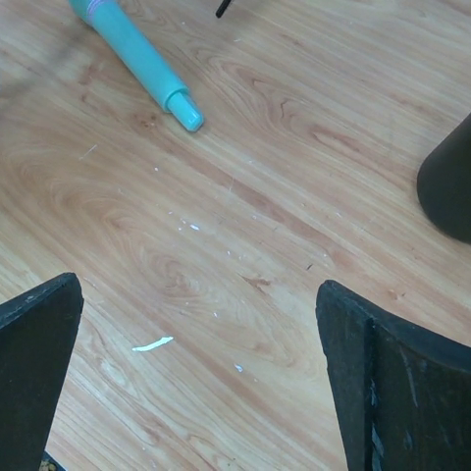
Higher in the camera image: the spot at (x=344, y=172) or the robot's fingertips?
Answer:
the spot at (x=344, y=172)
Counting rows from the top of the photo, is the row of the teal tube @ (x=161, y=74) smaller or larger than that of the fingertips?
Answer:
smaller
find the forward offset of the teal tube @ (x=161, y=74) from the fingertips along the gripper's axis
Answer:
29.5 cm
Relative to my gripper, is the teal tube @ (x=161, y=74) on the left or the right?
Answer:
left
